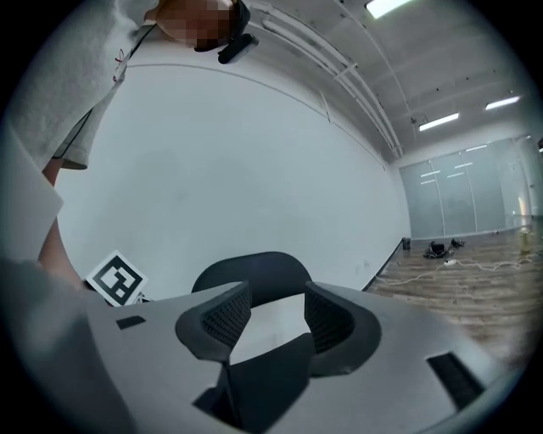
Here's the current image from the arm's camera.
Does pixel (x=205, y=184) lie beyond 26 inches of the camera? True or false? False
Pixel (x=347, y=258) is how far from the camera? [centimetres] Around 101.5 centimetres.
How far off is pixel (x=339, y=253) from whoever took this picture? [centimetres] I'd say 96.7 centimetres.
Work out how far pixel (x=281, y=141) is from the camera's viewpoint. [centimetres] About 79.7 centimetres from the camera.
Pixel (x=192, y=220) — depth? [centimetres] Approximately 48.6 centimetres.
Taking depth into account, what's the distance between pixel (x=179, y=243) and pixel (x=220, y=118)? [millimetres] Looks like 695 millimetres.
